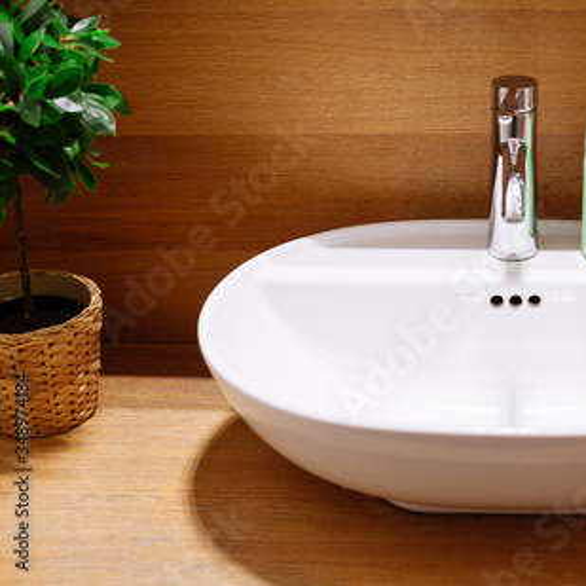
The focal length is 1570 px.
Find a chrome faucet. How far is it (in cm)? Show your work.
Position in the image: (514, 169)
Endpoints: (512, 258), (514, 76)
Size in the image = √((514 - 512)² + (258 - 76)²) = 182 px
True size ≈ 15.8 cm
Depth = focal length × true size / size in the image = 1570 × 15.8 / 182 = 136.3 cm
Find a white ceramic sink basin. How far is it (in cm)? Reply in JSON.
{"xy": [512, 374], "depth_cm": 136.4}
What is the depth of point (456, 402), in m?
1.338
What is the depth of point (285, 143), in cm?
143.0
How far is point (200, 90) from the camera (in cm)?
141.5
